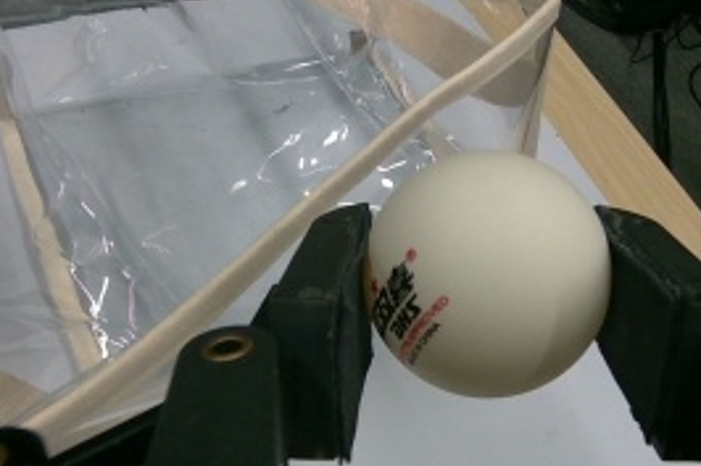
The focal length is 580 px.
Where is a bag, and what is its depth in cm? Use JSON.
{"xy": [125, 143], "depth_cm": 34.8}
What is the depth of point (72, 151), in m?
0.336
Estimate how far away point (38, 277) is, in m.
0.298
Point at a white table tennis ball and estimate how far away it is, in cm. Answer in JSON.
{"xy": [486, 238], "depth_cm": 8.2}
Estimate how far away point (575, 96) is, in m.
0.497
